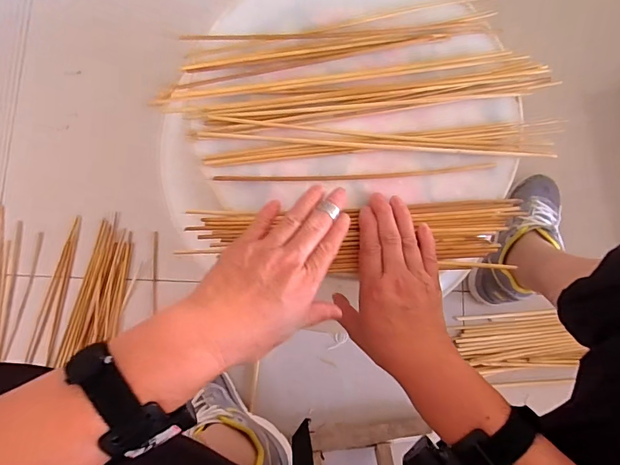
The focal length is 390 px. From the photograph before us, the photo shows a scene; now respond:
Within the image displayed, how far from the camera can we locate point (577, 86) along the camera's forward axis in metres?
0.954

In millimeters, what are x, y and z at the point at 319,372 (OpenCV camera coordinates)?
(16, 234, 654)

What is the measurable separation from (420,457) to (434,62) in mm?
376

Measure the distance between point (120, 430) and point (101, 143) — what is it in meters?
0.586

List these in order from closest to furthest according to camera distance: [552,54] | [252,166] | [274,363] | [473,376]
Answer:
[473,376] < [252,166] < [274,363] < [552,54]

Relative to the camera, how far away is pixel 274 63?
0.392 meters

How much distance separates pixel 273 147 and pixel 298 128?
3.2 centimetres

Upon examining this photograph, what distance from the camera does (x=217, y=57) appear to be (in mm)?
384

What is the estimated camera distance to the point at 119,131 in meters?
0.683

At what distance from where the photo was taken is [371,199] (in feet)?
1.240

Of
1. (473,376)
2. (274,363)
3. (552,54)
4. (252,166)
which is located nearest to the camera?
(473,376)

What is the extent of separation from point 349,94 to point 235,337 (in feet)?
0.858

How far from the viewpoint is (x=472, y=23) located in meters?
0.412

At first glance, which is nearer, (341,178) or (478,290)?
(341,178)

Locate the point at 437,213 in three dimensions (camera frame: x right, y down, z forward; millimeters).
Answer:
(124, -18, 379)

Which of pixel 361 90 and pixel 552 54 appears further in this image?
pixel 552 54

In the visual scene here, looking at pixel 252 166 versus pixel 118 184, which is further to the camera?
pixel 118 184

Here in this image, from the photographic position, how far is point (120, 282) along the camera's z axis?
2.148ft

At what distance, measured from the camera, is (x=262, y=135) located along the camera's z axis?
0.379m

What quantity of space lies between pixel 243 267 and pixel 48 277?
0.537 metres

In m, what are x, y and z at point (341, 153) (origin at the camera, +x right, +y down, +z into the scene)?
(0.031, -0.078, 0.385)

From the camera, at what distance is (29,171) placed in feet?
2.207

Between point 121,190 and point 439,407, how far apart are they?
1.974 ft
